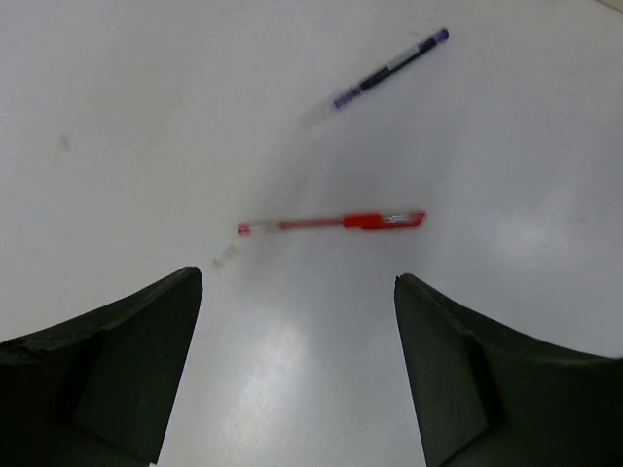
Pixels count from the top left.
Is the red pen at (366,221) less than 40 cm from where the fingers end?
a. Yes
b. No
a. Yes
